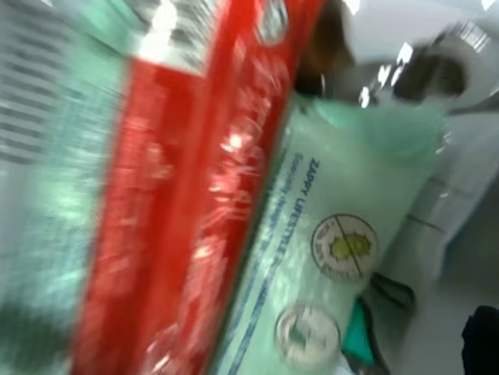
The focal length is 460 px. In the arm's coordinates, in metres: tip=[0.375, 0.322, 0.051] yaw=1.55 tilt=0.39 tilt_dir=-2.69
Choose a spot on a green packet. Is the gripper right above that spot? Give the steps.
Green packet: at (356, 162)
Spot straight below the gripper: (219, 336)
Gap right in the image ≈ 0.026 m
Gap up in the image ≈ 0.036 m
Image right, in the arm's axes = (cos(yaw), sin(yaw)) = (cos(1.55), sin(1.55)) = (0.021, 1.000)
Image up, in the arm's axes = (-sin(yaw), cos(yaw)) = (-1.000, 0.021)
Move = gap right × image right + gap up × image up = 0.026 × (0.021, 1.000) + 0.036 × (-1.000, 0.021) = (-0.035, 0.027) m
Target = tip + move = (0.375, 0.322) + (-0.035, 0.027) = (0.340, 0.349) m
Length of the move = √((-0.035)² + 0.027²) = 0.044 m
Lined up (within 0.02 m)? 0.044 ≥ 0.02, so no
